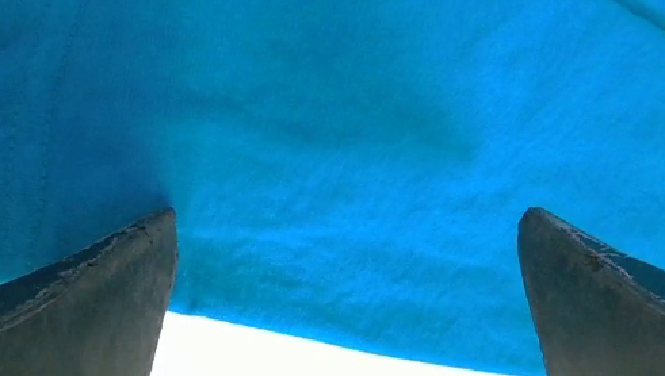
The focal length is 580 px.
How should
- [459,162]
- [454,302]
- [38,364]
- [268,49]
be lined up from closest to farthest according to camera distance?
[38,364]
[268,49]
[459,162]
[454,302]

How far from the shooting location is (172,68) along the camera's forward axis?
141 millimetres

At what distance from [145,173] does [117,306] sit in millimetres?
48

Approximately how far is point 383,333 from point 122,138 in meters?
0.10

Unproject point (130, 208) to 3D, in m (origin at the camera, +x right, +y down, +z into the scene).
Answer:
(-0.053, 0.005, 0.157)

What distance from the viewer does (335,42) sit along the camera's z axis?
0.479ft

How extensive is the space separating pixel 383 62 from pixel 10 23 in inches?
3.45

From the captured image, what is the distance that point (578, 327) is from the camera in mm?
111

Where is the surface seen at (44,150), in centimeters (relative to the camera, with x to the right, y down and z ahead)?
(-7.0, -0.9, 14.4)

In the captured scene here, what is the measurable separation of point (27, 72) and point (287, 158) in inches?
2.57

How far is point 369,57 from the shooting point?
0.490 feet

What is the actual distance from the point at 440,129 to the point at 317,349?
0.274 ft

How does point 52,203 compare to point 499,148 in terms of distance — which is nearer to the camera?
point 52,203

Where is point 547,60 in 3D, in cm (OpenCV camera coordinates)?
(6.0, -3.6, 15.9)

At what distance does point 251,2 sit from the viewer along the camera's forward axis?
13.7 centimetres

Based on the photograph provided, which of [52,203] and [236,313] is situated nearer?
[52,203]

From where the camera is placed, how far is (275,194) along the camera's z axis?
0.531 ft

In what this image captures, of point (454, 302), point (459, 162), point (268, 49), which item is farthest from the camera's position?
point (454, 302)

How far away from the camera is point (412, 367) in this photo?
0.21 m

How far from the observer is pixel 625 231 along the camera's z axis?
0.20 meters

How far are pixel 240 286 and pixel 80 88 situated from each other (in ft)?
0.23

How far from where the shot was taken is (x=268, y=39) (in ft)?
0.47

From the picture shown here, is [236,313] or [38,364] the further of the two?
[236,313]
